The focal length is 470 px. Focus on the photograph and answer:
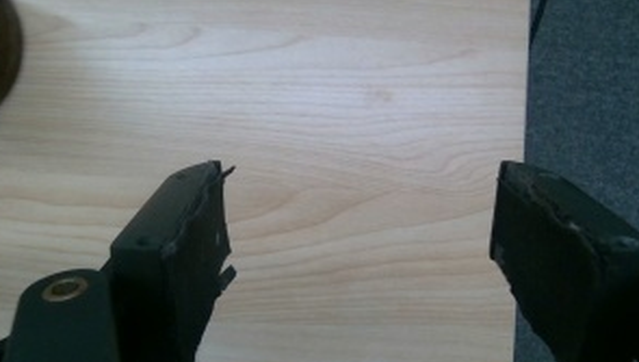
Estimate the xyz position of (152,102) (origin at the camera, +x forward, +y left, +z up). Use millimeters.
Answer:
(290, 103, 48)

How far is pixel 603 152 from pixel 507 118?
2.587 ft

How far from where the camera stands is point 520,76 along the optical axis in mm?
307

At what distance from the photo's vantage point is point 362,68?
0.299m

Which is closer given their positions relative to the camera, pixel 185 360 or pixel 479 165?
pixel 185 360

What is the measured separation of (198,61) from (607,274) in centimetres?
26.9

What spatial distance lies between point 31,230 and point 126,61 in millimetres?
118

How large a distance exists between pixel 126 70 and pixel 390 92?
0.544ft

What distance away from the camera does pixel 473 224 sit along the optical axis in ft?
1.002

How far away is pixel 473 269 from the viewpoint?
0.306 metres

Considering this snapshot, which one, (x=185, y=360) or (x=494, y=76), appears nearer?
(x=185, y=360)

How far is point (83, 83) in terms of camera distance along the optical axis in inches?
11.32

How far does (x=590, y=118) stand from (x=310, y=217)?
34.31 inches

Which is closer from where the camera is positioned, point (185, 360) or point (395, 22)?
point (185, 360)

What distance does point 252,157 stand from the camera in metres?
0.295

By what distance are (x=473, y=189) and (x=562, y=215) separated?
0.237 metres

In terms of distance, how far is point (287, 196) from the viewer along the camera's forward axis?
297mm

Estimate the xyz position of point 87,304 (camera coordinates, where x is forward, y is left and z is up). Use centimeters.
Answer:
(6.3, 3.1, -1.6)

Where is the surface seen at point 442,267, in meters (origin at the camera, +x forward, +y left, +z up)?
(0.304, -0.079, -0.056)

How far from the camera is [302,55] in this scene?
0.297m

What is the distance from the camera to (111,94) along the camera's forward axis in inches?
11.37
